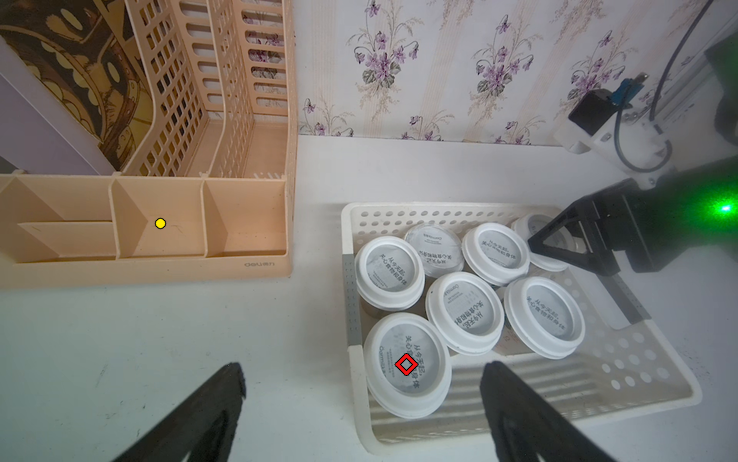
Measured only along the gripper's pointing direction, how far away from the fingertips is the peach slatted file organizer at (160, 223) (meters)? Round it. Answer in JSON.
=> {"value_m": 0.20}
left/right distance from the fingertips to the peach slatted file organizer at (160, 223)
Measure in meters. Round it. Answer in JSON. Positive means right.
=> {"right_m": -0.23}
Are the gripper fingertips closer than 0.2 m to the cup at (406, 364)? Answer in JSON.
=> {"value": true}
